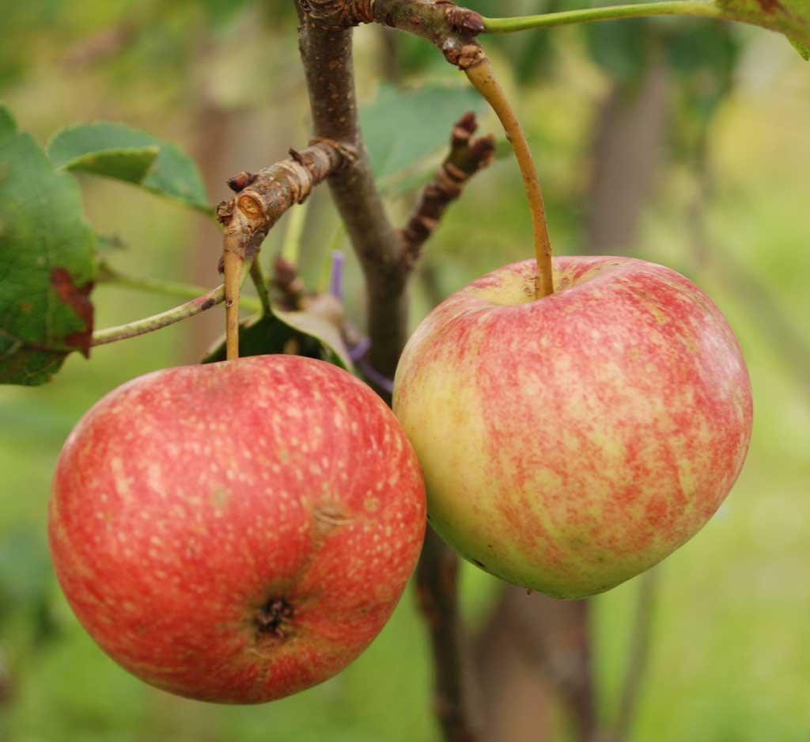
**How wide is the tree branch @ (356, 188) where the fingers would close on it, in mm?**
9 mm.

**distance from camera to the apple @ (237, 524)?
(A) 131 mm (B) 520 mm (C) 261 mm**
(C) 261 mm

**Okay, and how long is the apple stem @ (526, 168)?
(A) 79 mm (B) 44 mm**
(B) 44 mm

